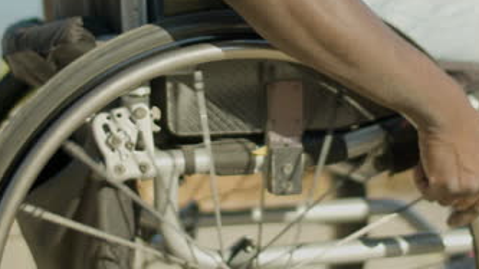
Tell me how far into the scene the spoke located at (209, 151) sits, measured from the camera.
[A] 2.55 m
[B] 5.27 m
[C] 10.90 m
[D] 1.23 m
[D]

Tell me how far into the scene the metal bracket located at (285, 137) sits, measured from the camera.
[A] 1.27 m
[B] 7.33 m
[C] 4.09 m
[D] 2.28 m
[A]

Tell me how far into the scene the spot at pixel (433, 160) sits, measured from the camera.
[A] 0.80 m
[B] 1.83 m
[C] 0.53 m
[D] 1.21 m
[D]

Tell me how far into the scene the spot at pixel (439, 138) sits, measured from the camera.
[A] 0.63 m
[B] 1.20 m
[B]

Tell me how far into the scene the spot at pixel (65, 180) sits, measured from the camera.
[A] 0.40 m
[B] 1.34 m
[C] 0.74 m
[B]

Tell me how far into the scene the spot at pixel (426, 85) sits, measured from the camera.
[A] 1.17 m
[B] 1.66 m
[A]

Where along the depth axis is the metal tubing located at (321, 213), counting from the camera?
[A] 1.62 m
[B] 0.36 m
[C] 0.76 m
[A]

